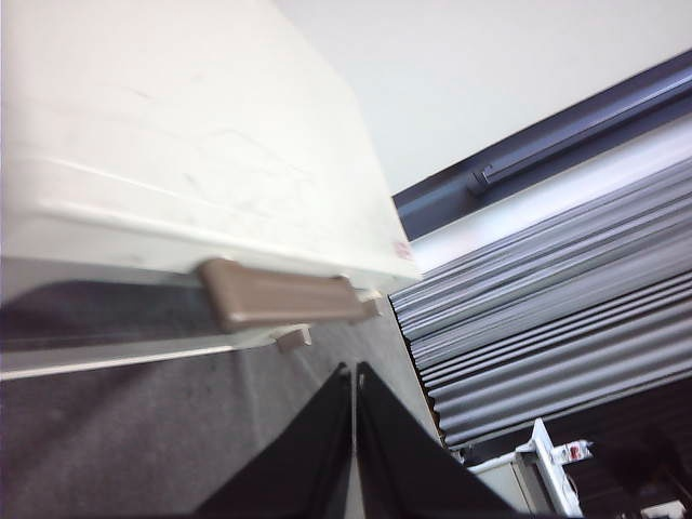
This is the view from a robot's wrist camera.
**Question:** Taking depth into account, what's the distance between the surface at [178, 418] and the handle at pixel [283, 294], in cm? Tell me briefly.
**Answer:** approx 23.5 cm

**Question:** What is the distance between the camera and the handle at pixel [283, 294], in cm? Tell me briefly.
**Answer:** That's 22.1 cm.

**Question:** I'd like the distance from the camera to the surface at [178, 418]. Report lengths in cm. Tell me briefly.
**Answer:** It's about 39.6 cm away.

**Question:** Determine whether the surface at [335, 369] is positioned at a distance of less than 120 cm from the camera. Return a boolean.
**Answer:** True

**Question:** how far is the surface at [170, 83] from the surface at [23, 453] in real life
Report lengths in cm. Tell me briefly.
**Answer:** About 23.6 cm, straight-line.

